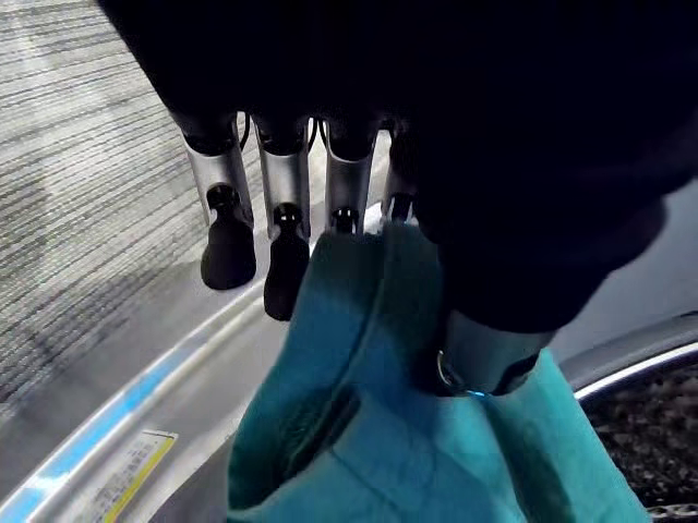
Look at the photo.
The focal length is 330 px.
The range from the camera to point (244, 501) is 3.0 inches.
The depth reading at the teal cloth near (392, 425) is 2.9 inches.
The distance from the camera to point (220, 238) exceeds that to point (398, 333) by 1.2 inches.
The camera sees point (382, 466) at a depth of 2.7 inches.
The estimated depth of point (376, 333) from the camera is 3.5 inches.
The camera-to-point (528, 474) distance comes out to 3.0 inches.
